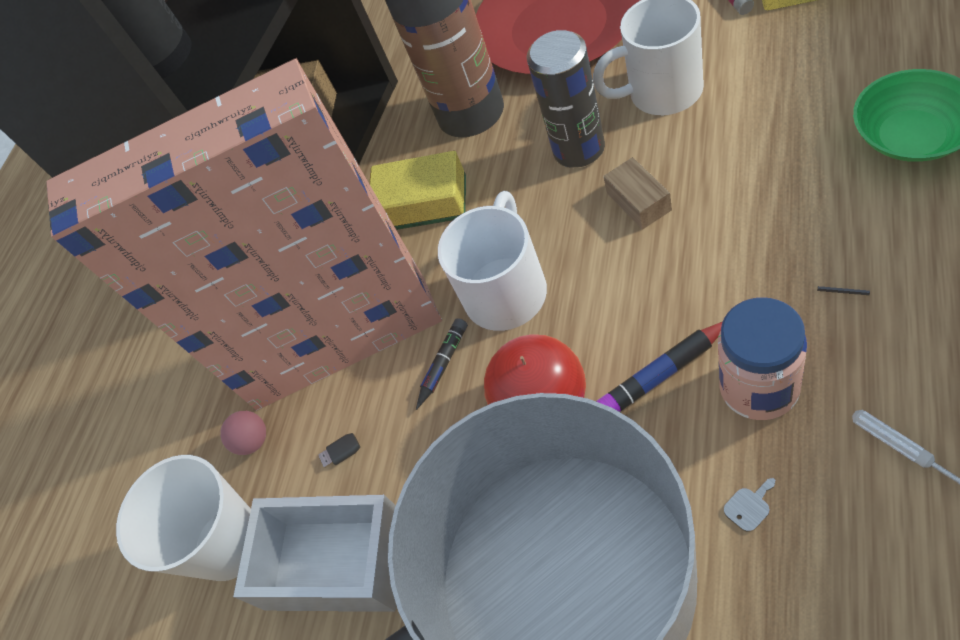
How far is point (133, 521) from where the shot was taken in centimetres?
66.0

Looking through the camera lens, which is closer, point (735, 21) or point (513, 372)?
point (513, 372)

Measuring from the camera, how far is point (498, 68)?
92.8cm

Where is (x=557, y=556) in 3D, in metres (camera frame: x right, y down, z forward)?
(0.059, 0.181, 0.632)

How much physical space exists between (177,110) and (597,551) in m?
0.472

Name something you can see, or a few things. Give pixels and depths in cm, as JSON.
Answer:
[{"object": "sponge", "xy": [421, 189], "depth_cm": 81.3}]

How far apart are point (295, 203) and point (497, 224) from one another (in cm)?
20.7

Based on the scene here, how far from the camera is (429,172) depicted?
0.822 m

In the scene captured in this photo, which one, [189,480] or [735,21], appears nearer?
[189,480]

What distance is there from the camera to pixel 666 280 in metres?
0.734

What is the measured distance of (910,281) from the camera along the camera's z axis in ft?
2.210

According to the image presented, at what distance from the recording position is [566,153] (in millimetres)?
804

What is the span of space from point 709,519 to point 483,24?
0.609 metres

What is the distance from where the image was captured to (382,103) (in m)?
0.936

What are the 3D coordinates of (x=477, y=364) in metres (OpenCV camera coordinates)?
(-0.002, 0.040, 0.741)

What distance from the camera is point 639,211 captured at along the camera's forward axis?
0.745m

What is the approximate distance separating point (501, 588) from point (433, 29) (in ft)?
1.630

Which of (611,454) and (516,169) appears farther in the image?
(516,169)
